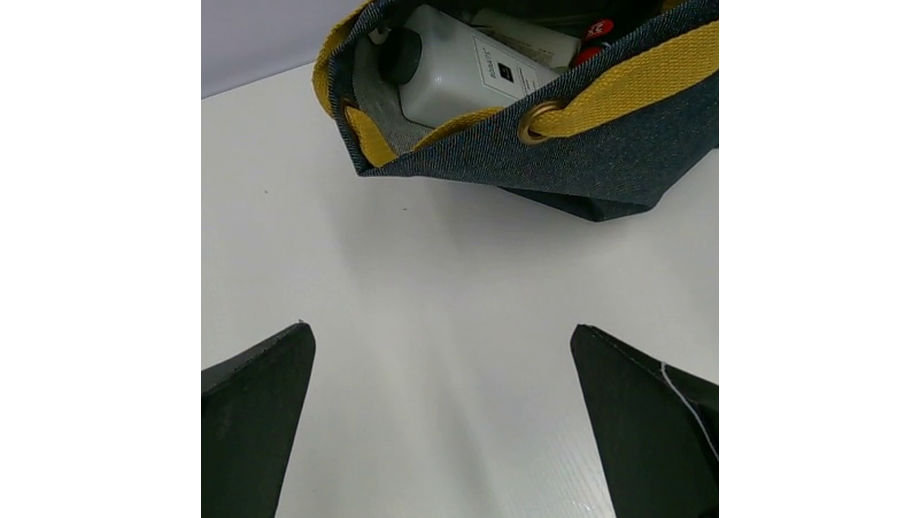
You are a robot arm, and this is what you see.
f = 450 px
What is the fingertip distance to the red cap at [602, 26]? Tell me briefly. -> That's about 15.1 in.
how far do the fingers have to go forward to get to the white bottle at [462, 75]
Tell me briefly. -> That'd be 8.8 in.
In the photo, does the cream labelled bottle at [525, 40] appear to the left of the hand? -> no
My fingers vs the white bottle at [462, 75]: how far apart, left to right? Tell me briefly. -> Looks like 0.3 in right.
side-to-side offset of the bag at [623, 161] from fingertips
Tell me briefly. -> Maybe 4.2 in right.
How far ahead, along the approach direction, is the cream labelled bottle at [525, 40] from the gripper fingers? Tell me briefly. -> Close to 15.7 in.
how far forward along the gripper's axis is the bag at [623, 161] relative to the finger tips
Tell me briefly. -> Roughly 6.1 in ahead of the tips.
